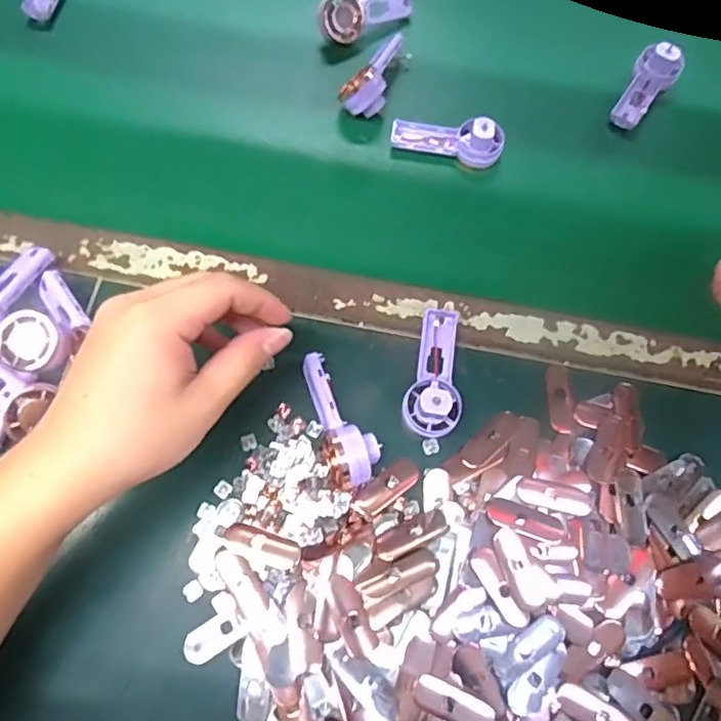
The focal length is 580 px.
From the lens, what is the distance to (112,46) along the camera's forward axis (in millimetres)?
526

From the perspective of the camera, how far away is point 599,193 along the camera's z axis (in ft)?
1.585

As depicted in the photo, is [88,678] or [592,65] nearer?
[88,678]

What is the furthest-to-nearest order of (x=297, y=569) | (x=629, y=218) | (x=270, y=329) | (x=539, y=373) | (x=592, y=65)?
(x=592, y=65)
(x=629, y=218)
(x=539, y=373)
(x=297, y=569)
(x=270, y=329)

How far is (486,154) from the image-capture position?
485 millimetres

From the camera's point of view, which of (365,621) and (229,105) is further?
(229,105)

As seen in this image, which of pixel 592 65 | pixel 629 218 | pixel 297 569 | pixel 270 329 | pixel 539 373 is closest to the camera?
pixel 270 329

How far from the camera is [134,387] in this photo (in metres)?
0.274

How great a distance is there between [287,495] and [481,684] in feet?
0.543

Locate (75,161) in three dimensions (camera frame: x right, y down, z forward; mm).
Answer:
(-252, -176, 510)

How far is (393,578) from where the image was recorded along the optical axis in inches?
14.50

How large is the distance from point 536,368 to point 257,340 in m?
0.212

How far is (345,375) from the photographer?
420mm

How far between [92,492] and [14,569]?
0.050m

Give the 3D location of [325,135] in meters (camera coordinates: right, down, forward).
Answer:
(-0.032, -0.201, 0.517)

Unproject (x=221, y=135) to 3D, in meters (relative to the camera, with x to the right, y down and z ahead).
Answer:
(-0.125, -0.203, 0.520)

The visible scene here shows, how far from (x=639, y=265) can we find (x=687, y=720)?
1.058ft

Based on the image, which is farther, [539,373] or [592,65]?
[592,65]

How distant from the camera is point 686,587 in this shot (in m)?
0.379

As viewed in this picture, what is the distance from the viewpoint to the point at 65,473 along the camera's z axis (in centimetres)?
26.7

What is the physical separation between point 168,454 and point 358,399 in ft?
0.508

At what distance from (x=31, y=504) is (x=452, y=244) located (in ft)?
1.202

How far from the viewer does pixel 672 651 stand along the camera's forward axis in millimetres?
367
